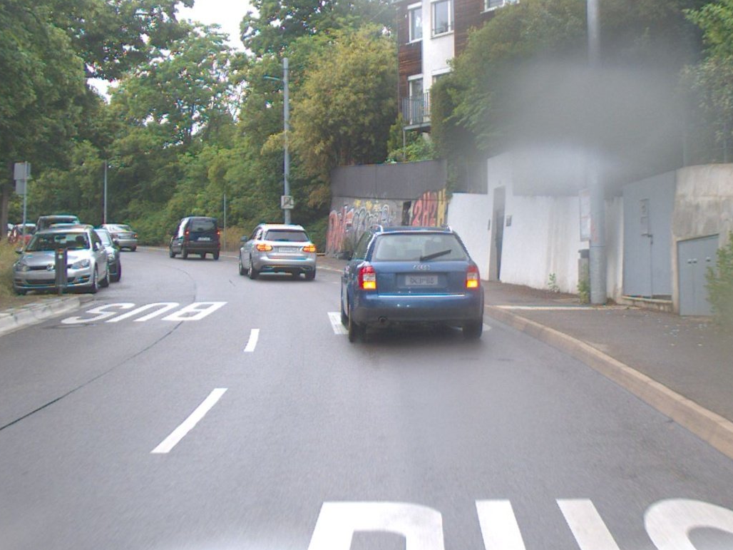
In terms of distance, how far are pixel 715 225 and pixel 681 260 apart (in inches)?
58.7

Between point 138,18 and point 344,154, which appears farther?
point 344,154

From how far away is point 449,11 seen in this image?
1808 inches

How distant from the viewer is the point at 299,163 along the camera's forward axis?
54.1 metres

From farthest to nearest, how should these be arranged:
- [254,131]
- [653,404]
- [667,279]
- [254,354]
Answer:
[254,131] > [667,279] > [254,354] > [653,404]

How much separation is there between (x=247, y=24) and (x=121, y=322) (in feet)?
166

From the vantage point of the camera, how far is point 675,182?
1717cm

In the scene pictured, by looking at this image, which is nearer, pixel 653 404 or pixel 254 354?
pixel 653 404

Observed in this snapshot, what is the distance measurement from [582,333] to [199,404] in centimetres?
565

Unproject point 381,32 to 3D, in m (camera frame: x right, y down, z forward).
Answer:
(0.68, -10.48, 51.98)

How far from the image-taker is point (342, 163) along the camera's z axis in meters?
48.8

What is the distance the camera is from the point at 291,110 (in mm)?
55744

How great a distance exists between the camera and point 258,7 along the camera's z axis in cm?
6802

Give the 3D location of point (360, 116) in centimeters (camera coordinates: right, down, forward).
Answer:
(-25, -633, 4835)

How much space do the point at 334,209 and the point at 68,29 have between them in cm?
2122

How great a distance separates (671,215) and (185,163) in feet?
189

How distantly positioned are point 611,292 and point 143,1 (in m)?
15.9

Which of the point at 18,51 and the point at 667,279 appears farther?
the point at 18,51

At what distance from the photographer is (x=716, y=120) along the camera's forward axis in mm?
15730

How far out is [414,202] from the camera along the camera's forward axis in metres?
38.4

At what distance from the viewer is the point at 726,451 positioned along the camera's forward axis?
754 cm

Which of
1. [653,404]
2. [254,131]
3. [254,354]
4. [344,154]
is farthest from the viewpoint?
[254,131]

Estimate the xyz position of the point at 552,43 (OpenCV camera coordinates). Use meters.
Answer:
(3.43, -4.07, 20.82)
